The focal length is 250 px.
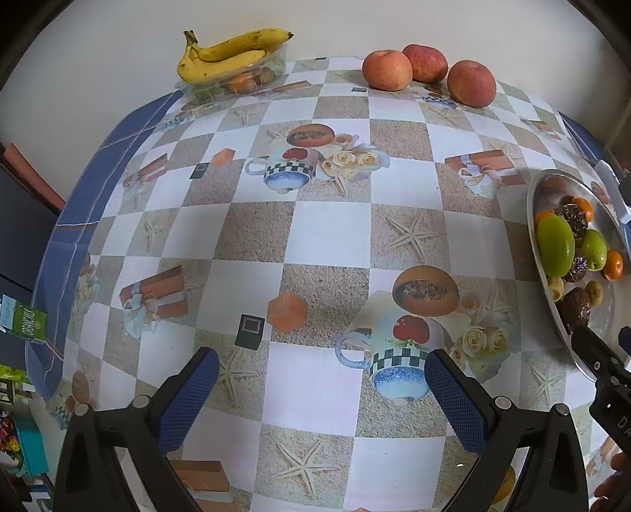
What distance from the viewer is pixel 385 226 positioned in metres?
0.20

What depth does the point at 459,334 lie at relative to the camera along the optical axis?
15.1 centimetres

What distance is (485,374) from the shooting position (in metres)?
0.14

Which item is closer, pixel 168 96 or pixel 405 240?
pixel 405 240

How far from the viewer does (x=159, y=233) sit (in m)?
0.23

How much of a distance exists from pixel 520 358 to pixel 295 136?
30.9 centimetres

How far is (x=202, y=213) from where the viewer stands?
23.1 centimetres

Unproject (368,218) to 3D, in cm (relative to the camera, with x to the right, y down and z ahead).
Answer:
(4.4, -3.1, 20.2)

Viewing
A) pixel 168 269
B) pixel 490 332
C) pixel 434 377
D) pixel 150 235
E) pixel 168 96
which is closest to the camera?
pixel 434 377

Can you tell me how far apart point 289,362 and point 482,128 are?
0.34 meters

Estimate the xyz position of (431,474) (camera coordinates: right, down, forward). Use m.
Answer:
(0.082, 0.153, 0.108)

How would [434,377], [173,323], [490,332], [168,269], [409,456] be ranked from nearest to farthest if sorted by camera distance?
[434,377] < [409,456] < [490,332] < [173,323] < [168,269]

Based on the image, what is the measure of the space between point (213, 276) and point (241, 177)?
110 millimetres

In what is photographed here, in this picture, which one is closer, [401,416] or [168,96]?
[401,416]

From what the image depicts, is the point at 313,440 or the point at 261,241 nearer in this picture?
the point at 313,440

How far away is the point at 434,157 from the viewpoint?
0.22 meters

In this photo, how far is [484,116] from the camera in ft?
0.81

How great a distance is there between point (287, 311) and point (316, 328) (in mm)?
25

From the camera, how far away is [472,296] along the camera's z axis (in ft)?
0.53

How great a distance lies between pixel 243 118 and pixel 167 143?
5.23 inches

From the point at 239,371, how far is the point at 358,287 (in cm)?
10.7

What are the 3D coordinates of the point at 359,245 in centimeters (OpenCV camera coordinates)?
(3.4, -0.9, 19.3)

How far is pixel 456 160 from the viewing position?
217 mm
